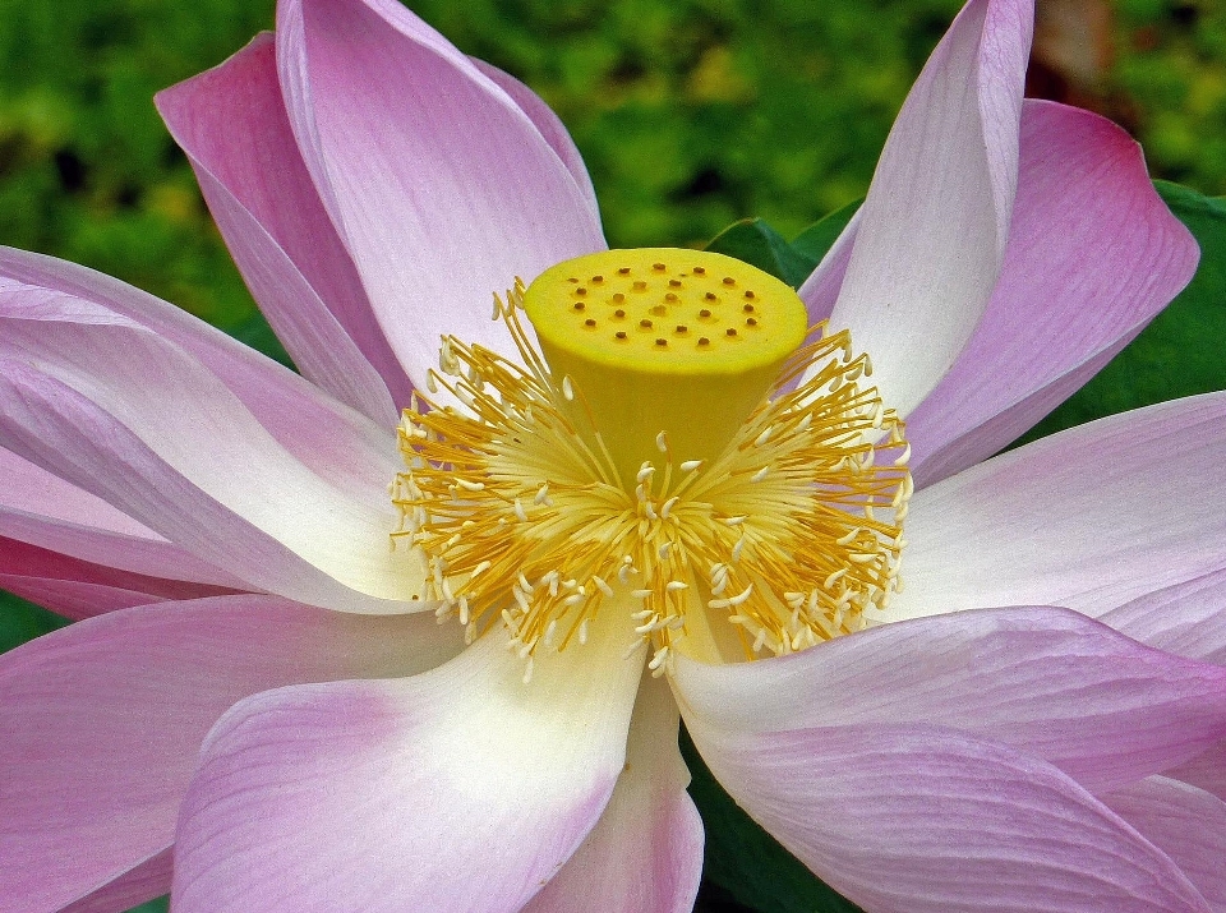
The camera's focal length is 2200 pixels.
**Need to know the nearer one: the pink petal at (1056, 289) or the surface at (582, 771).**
the surface at (582, 771)

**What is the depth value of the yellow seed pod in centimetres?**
approx. 27.1 cm

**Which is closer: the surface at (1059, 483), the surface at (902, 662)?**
the surface at (902, 662)

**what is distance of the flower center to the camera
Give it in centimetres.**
approx. 28.2 cm

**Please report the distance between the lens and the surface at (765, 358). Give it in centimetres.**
approx. 27.0 cm

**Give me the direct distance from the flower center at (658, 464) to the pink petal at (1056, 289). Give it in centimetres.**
approx. 6.4 cm

